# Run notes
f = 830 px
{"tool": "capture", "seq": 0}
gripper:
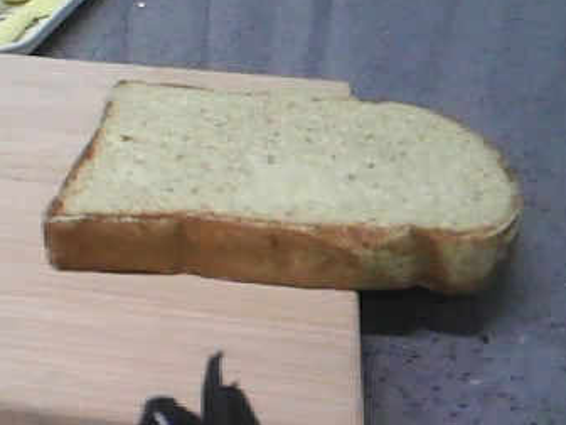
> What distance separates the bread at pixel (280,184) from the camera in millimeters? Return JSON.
{"answer_mm": 262}
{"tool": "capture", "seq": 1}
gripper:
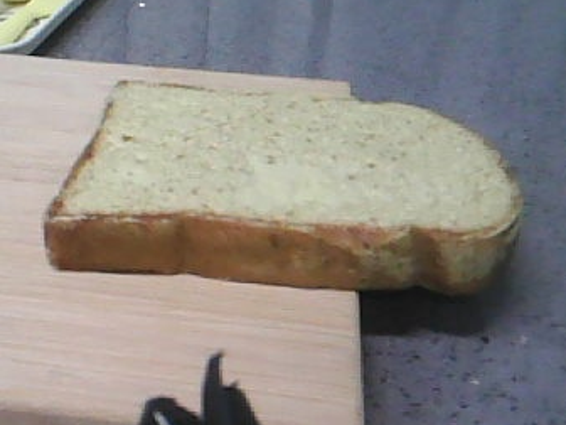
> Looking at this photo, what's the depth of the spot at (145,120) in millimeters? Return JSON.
{"answer_mm": 299}
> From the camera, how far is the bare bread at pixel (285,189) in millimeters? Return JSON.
{"answer_mm": 258}
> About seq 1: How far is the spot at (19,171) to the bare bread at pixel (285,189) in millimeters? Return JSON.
{"answer_mm": 102}
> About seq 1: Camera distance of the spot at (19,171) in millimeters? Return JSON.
{"answer_mm": 292}
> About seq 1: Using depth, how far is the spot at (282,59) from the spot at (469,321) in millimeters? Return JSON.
{"answer_mm": 250}
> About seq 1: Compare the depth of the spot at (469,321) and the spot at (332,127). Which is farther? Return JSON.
{"answer": "spot at (332,127)"}
